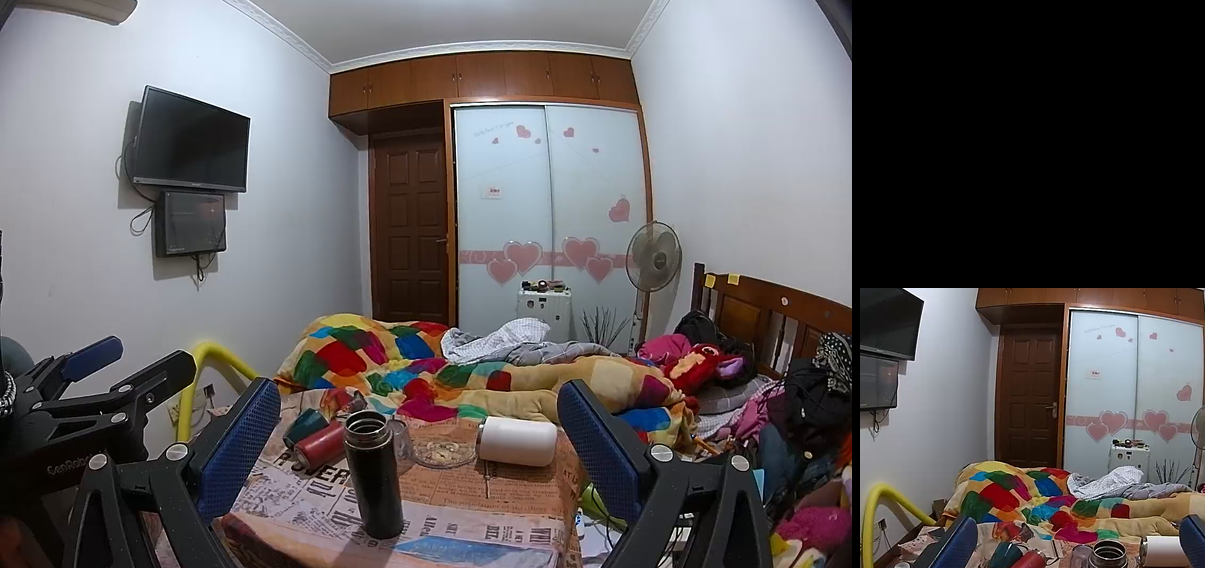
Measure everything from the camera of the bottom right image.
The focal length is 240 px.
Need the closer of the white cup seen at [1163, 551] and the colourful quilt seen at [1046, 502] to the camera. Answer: Should be the white cup.
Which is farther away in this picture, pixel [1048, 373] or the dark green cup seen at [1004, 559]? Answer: Pixel [1048, 373], I'd say.
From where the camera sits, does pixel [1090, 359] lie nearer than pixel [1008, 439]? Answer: yep
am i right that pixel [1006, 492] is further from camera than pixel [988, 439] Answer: nope
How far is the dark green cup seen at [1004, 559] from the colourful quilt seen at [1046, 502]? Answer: approx 0.66 m
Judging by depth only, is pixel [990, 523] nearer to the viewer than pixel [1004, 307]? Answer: yep
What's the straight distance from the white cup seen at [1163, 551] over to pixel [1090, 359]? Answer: Close to 2.13 m.
